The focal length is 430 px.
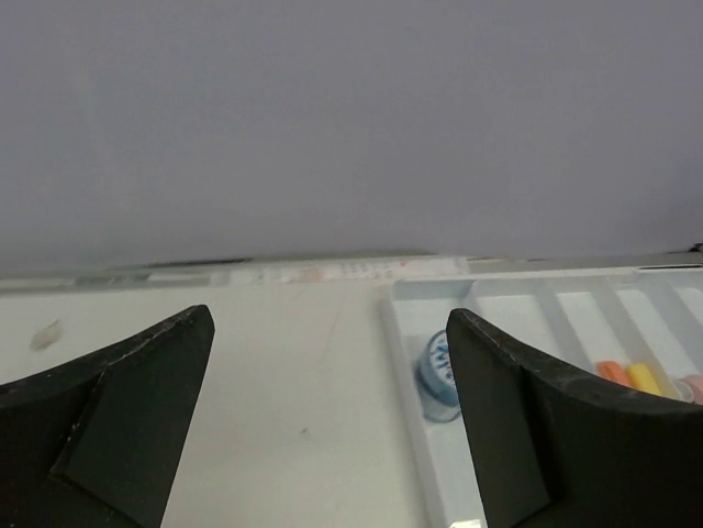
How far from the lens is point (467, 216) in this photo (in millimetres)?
515

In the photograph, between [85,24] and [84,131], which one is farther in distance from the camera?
[84,131]

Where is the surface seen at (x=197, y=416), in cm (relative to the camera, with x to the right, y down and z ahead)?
(-13.1, 13.3, 38.5)

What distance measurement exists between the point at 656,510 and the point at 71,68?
0.396 metres

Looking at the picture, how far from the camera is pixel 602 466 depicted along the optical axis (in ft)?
0.198

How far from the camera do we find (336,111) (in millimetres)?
378

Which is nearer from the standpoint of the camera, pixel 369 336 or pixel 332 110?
pixel 332 110

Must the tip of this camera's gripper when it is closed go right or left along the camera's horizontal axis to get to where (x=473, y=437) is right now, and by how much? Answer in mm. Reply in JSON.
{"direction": "right", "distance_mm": 42}

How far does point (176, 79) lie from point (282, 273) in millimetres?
237

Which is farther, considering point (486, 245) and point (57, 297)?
point (486, 245)

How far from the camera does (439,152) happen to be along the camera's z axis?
432 millimetres

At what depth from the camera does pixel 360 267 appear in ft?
1.739

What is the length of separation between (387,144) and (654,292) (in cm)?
39.8

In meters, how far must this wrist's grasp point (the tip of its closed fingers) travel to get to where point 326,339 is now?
0.308

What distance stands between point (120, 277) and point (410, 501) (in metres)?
0.373

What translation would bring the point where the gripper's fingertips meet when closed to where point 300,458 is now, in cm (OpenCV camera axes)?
(-3.2, 14.9, 22.6)

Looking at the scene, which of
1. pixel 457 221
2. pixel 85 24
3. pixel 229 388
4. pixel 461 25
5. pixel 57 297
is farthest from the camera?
pixel 457 221

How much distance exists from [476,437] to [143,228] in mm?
423

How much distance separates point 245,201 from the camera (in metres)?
0.444

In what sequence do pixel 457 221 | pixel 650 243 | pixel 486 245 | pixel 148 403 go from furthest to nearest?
pixel 650 243
pixel 486 245
pixel 457 221
pixel 148 403

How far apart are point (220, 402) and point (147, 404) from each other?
1.027ft

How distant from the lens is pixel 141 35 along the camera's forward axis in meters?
0.305

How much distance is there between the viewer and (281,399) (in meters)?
0.405

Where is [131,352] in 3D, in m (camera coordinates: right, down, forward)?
(-0.049, 0.020, 0.099)

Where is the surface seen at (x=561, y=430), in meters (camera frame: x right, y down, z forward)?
(0.036, 0.027, 0.071)

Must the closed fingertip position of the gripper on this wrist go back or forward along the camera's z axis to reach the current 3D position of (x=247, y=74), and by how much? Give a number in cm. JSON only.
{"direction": "forward", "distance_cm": 19.1}

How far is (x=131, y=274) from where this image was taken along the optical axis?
479 millimetres
